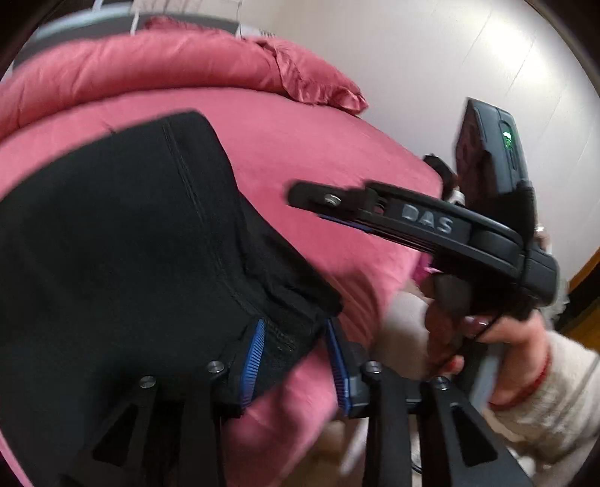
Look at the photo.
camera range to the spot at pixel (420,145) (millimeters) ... 1322
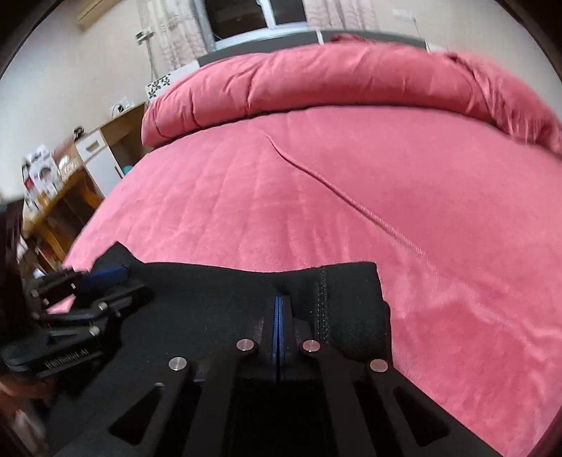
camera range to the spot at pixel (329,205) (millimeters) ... 187
